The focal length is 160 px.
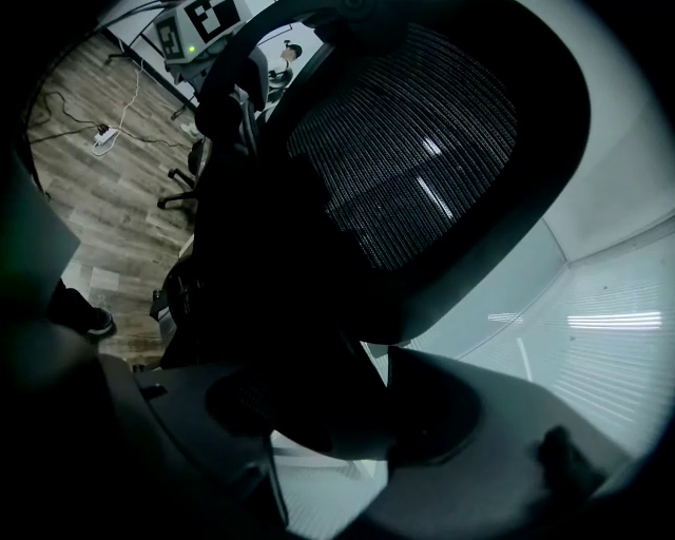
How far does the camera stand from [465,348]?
2.359 feet

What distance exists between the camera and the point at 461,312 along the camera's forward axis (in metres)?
0.79

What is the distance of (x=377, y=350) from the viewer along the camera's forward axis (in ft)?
2.79
